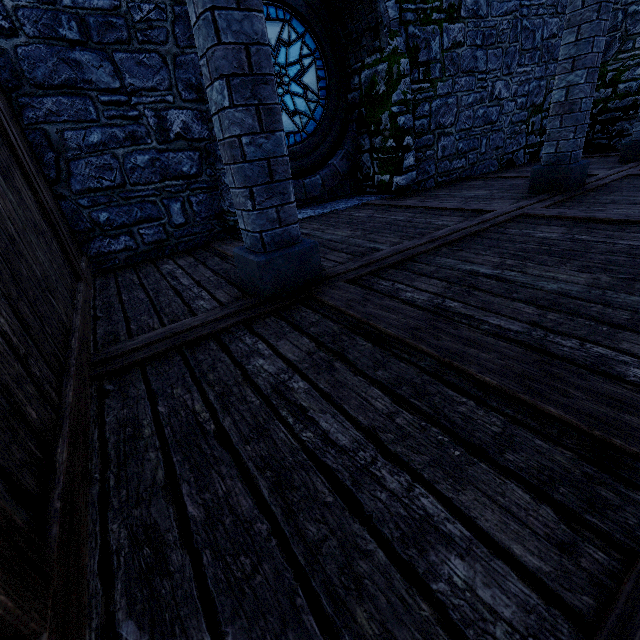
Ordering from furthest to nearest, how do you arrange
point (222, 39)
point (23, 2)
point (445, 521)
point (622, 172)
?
1. point (622, 172)
2. point (23, 2)
3. point (222, 39)
4. point (445, 521)

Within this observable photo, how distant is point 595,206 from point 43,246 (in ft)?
17.7

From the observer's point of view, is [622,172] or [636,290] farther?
[622,172]

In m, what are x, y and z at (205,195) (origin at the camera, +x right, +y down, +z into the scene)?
(-1.63, -1.78, 4.57)

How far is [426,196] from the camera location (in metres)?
5.95

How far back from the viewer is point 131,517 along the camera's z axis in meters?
1.07

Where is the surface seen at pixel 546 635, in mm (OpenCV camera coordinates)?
(492, 685, 695)

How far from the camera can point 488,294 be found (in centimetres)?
215

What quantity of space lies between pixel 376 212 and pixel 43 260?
14.4 ft

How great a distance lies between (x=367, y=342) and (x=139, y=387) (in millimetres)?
1277

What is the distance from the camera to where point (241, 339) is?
206cm

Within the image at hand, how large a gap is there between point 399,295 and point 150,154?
12.4 feet

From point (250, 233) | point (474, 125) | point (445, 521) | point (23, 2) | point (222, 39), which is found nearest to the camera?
point (445, 521)

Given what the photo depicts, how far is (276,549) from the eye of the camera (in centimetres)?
92

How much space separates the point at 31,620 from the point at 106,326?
2.32m

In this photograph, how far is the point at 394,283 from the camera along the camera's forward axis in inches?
99.7

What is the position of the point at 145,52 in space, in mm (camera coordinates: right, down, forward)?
(-2035, -3120, 3732)

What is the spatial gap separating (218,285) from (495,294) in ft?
7.59

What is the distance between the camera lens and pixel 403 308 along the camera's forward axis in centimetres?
206

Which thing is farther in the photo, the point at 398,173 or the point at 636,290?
the point at 398,173

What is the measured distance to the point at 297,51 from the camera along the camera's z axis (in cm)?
568

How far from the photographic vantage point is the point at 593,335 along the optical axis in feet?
5.25

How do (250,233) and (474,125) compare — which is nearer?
(250,233)
